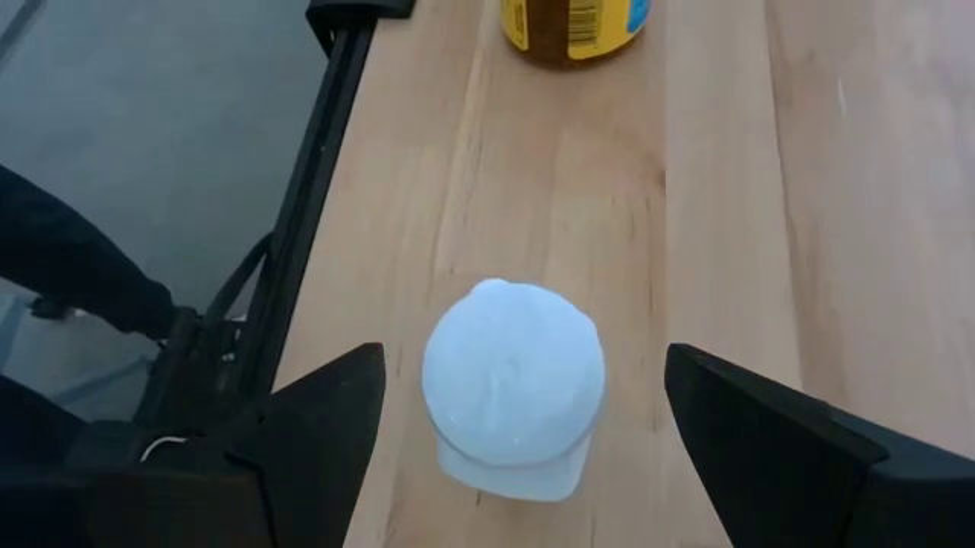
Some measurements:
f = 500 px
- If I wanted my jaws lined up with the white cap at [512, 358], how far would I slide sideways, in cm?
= 0.4 to the left
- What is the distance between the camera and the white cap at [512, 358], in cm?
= 10.5
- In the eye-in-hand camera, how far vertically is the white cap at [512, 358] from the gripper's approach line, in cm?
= 0.3 up
